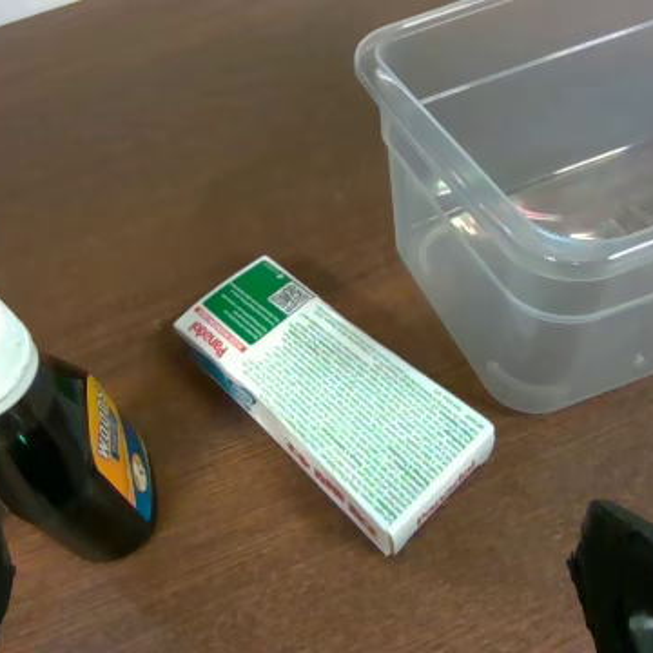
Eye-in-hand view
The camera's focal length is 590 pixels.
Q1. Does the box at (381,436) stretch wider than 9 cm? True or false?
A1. false

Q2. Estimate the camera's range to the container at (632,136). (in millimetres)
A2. 305 mm

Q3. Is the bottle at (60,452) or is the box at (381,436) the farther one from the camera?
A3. the box

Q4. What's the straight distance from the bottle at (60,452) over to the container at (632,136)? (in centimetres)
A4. 31.0 cm

